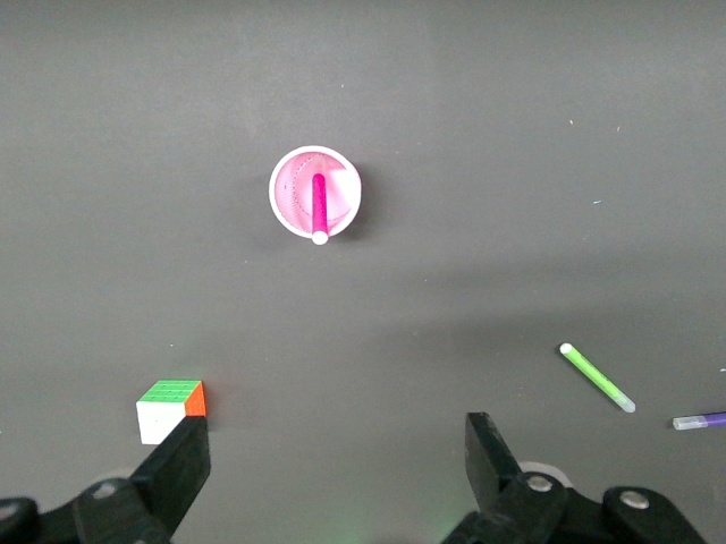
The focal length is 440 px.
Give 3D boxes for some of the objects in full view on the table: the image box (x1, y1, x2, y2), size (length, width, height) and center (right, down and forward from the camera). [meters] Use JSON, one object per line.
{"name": "pink cup", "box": [269, 146, 361, 245], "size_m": [0.088, 0.086, 0.112], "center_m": [-0.047, -0.085, 0.470]}

